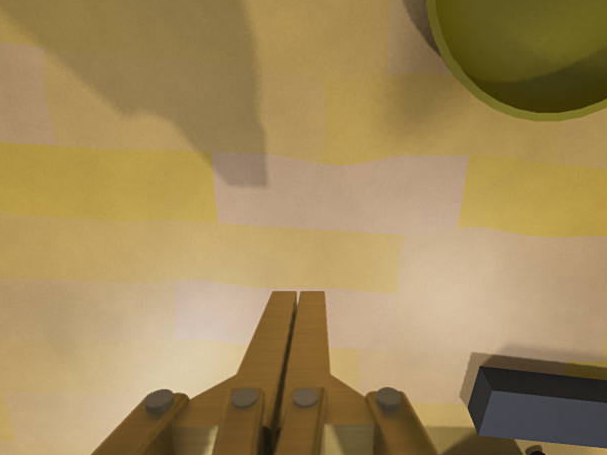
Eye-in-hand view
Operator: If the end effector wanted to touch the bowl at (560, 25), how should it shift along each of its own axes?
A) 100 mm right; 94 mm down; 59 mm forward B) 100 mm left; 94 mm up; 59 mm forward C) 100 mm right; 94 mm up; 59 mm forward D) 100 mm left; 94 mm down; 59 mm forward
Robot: C) 100 mm right; 94 mm up; 59 mm forward
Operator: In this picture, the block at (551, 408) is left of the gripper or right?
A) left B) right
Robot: B) right
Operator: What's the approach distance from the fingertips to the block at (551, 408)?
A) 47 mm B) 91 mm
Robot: A) 47 mm
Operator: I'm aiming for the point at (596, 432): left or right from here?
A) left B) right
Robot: B) right
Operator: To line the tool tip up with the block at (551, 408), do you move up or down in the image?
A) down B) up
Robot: A) down
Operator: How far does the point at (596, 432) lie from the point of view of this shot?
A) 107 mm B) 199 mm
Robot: B) 199 mm
